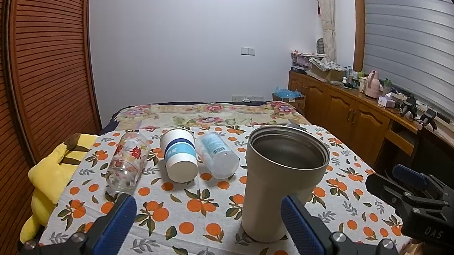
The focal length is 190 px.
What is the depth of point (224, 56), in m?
2.132
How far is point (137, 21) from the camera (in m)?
1.773
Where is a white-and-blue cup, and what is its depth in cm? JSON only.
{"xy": [178, 158], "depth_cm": 31.1}
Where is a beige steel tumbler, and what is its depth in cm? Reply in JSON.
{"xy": [277, 183], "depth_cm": 16.6}
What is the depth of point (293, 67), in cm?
220.8
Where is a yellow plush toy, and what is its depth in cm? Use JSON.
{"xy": [53, 170], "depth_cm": 43.1}
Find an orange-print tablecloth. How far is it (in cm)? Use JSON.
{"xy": [198, 252], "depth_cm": 21.5}
